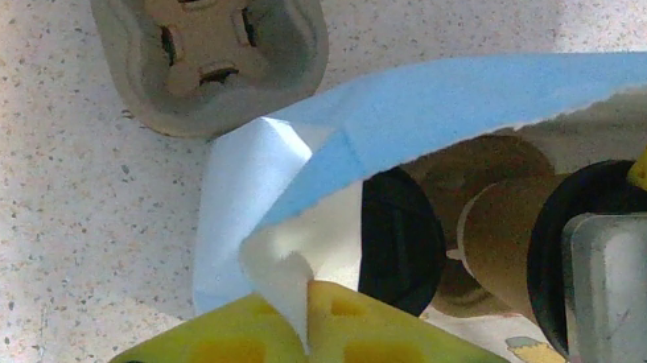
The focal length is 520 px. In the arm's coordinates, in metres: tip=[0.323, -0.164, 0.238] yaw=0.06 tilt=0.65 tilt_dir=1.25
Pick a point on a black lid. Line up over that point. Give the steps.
Black lid: pixel (403, 254)
Spot straight below the gripper: (206, 221)
Gap right in the image ≈ 0.078 m
Gap up in the image ≈ -0.008 m
Image right, in the arm's axes = (cos(yaw), sin(yaw)) = (cos(0.06), sin(0.06)) = (0.998, 0.060)
Image up, in the arm's axes = (-sin(yaw), cos(yaw)) = (-0.060, 0.998)
Move = gap right · image right + gap up · image up = 0.078 · (0.998, 0.060) + (-0.008) · (-0.060, 0.998) = (0.078, -0.003) m
Target = tip + move = (0.323, -0.164) + (0.078, -0.003) = (0.401, -0.167) m
Length of the move = √(0.078² + (-0.003)²) = 0.078 m
Lined up before moving (within 0.02 m)? 0.078 ≥ 0.02, so no
